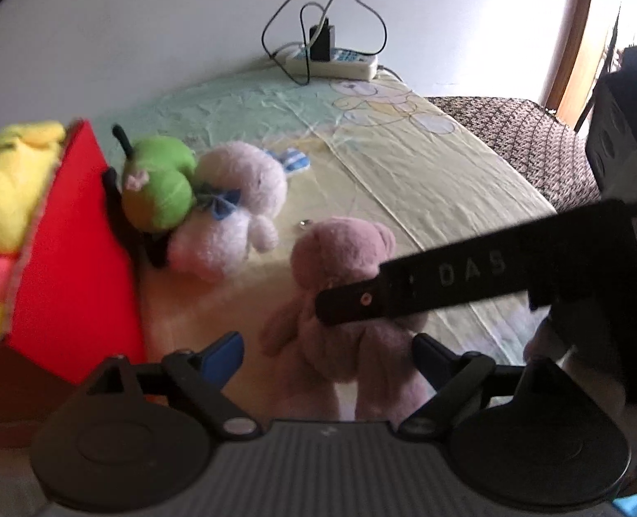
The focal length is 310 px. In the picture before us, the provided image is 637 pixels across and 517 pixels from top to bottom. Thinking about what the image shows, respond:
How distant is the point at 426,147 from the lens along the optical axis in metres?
0.357

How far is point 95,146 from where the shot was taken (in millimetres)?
183

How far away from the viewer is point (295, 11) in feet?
1.502

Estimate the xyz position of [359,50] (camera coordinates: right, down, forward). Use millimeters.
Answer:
(88, -471, 572)

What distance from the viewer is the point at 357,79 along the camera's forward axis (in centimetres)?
48.6

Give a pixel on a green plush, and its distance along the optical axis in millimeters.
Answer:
[158, 185], 193 millimeters

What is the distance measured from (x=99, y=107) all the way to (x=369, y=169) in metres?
0.549

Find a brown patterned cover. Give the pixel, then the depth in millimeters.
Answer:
(523,140), 634 millimeters

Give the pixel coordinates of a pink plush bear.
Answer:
(342, 250)

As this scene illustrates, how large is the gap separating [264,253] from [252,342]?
7.9 cm

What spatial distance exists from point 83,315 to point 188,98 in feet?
1.592

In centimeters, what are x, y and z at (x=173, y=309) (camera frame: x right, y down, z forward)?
(-11.3, 4.0, 21.8)

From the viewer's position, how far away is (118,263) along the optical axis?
19.6 cm

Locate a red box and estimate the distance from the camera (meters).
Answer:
(74, 251), 0.132 meters

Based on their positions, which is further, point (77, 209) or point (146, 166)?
point (146, 166)

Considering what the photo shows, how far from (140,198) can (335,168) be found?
8.09 inches

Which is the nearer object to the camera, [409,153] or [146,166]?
[146,166]

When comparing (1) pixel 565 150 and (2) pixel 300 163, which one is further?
(1) pixel 565 150

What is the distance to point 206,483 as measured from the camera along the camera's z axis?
0.135 ft

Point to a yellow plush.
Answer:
(21, 173)

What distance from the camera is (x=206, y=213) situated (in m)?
0.215

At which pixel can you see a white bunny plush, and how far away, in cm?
(235, 210), 22.1 cm

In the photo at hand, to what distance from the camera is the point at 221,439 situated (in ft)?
0.188
